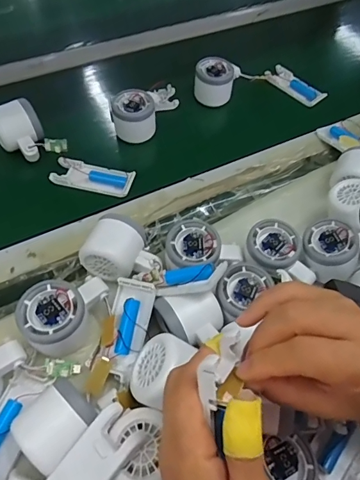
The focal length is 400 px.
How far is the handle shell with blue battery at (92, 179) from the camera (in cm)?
52.4
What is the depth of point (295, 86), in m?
0.656
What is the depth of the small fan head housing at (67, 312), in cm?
38.4
